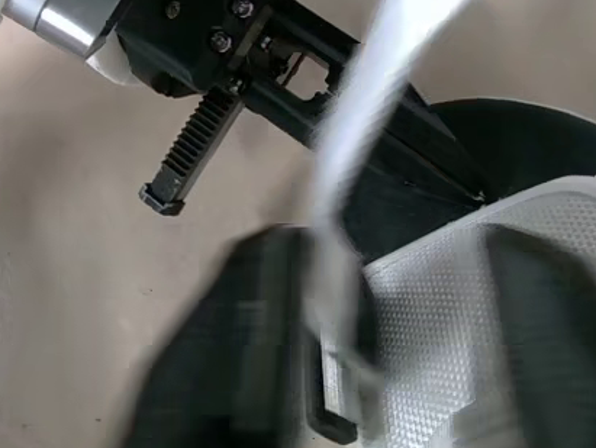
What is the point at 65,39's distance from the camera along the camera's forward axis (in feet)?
0.329

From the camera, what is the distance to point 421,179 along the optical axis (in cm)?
14.2

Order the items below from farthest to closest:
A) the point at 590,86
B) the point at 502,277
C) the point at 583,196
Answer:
the point at 590,86
the point at 583,196
the point at 502,277

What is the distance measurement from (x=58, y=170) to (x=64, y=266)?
46mm

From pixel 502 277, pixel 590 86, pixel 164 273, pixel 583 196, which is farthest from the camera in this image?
pixel 164 273

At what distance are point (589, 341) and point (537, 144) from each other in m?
0.077

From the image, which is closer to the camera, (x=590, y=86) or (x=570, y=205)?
(x=570, y=205)

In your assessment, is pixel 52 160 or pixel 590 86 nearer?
pixel 590 86

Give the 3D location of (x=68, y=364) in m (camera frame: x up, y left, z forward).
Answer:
(-0.056, 0.091, 0.237)

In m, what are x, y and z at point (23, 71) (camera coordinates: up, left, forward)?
(0.079, 0.141, 0.297)

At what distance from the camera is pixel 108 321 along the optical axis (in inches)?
9.15

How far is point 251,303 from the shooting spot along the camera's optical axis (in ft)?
0.240

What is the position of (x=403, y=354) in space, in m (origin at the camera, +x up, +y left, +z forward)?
(-0.026, -0.021, 0.113)

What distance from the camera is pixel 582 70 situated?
16.8cm

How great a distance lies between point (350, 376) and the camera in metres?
0.115

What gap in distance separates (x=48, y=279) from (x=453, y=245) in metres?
0.195

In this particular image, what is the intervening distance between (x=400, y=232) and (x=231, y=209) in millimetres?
90

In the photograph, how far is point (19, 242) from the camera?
26.7 centimetres

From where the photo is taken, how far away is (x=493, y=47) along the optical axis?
0.183m

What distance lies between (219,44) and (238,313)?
0.085 metres

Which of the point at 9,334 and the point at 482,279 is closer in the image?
the point at 482,279

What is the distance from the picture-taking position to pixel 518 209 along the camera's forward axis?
0.117 meters
